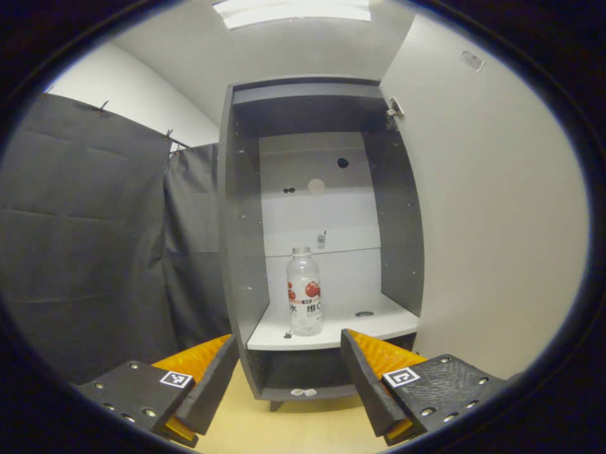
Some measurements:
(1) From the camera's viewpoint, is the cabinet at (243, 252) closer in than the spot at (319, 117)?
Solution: yes
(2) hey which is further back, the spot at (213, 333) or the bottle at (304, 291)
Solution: the spot at (213, 333)
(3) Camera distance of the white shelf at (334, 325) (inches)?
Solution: approximately 16.2 inches
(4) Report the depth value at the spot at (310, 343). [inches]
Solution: approximately 13.1 inches
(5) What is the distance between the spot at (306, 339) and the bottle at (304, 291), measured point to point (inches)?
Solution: approximately 4.7 inches
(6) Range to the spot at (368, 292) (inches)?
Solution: approximately 24.1 inches
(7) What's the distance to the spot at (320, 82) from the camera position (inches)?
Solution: approximately 14.8 inches
